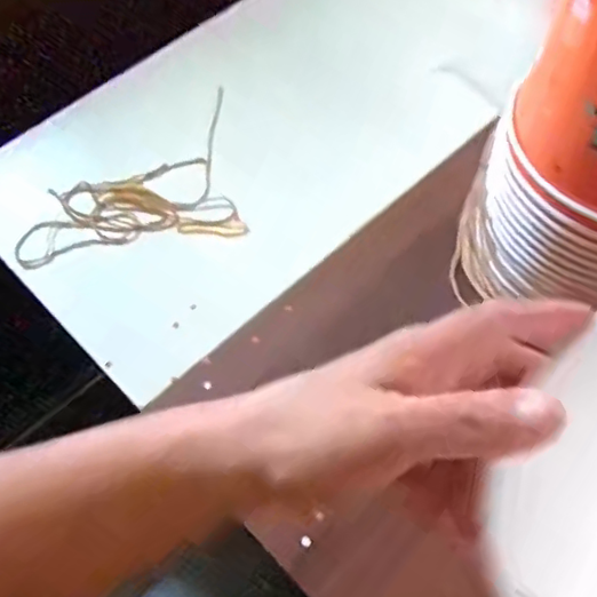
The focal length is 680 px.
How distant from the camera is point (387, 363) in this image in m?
0.248

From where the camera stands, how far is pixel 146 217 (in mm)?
542

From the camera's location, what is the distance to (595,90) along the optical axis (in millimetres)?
343

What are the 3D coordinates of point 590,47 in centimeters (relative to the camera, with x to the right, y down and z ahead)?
(14.4, -12.3, 33.3)

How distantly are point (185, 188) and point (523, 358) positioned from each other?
40.0 cm

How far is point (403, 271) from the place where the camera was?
0.527 meters

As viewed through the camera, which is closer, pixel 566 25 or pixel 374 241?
pixel 566 25

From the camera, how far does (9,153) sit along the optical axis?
0.589 m

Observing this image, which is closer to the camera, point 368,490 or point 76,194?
point 368,490

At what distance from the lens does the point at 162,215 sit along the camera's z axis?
542 mm

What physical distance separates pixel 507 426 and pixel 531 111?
25.8 cm

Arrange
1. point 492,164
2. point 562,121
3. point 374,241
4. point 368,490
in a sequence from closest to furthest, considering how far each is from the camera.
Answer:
point 368,490 → point 562,121 → point 492,164 → point 374,241

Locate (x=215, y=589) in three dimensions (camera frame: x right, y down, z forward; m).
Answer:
(-0.058, 0.203, 0.469)

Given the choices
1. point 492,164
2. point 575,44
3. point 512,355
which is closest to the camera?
point 512,355

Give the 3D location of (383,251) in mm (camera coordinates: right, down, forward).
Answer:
(65, -36, 517)

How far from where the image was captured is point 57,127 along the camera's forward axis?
1.985ft

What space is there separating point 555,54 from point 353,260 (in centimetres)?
20.2

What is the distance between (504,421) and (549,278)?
25.9 centimetres

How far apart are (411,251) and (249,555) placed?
0.253 m

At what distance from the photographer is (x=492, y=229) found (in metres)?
0.475

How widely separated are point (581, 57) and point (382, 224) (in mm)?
201

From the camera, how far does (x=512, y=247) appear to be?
461mm

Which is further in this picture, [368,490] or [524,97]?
[524,97]
